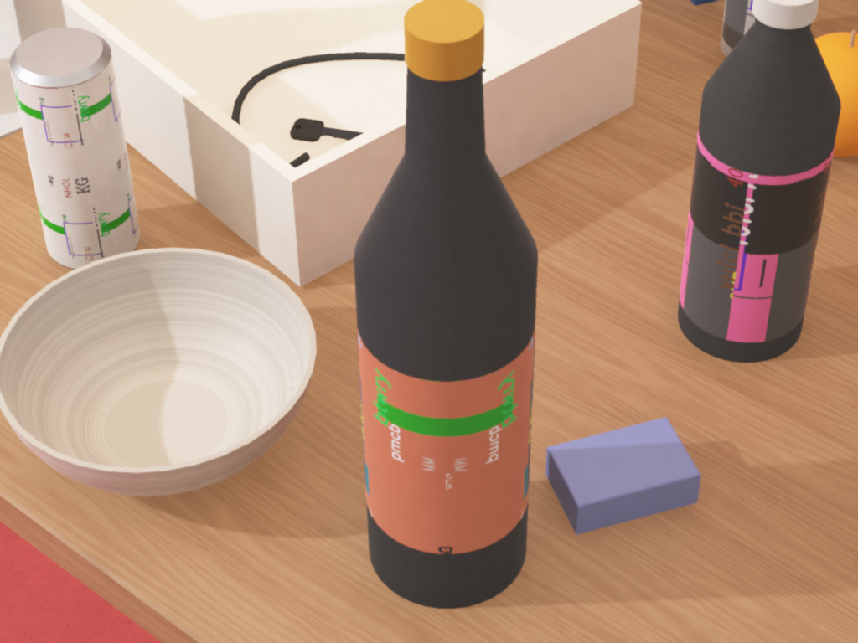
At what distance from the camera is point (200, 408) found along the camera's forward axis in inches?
36.95

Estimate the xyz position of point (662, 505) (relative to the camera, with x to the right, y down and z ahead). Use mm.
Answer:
(114, 90, 885)

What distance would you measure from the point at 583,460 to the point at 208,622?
197 mm

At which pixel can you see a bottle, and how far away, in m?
(446,336), 0.727 m

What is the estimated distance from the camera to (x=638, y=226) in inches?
41.24

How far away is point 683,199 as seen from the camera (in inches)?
41.92

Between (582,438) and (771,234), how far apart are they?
13.8 centimetres

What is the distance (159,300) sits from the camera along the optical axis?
963 millimetres

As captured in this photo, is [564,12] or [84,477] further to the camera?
[564,12]

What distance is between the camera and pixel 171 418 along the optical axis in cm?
93.4

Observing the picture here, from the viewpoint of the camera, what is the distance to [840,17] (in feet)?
3.94

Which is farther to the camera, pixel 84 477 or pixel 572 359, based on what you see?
pixel 572 359

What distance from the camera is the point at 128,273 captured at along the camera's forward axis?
0.96m

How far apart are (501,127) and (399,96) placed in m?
0.10

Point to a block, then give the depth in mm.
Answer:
(622, 475), 878 mm

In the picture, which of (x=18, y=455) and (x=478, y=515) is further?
(x=18, y=455)

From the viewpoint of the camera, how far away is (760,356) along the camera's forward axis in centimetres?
96.2

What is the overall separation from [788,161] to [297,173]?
259mm

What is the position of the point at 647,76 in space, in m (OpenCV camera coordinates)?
(0.139, -0.156, 1.155)
